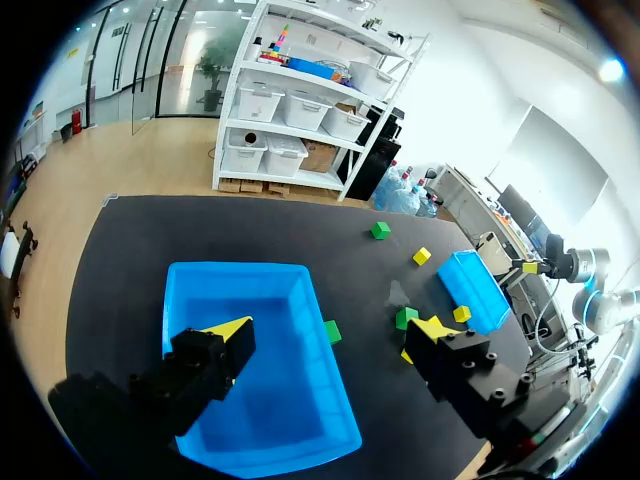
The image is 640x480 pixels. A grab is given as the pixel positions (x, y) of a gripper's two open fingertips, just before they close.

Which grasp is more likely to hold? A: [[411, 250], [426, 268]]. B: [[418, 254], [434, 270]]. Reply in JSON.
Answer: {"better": "A", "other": "finger_hits_object"}

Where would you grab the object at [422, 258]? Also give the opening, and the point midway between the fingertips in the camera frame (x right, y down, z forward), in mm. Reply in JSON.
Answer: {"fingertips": [[411, 250], [427, 266]], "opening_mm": 60, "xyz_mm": [227, 36, 497]}

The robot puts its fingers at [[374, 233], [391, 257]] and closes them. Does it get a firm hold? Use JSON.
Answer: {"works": false, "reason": "finger_hits_object"}

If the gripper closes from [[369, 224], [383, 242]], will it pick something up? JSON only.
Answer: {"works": true}

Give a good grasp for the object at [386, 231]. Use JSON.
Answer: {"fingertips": [[370, 222], [384, 244]]}

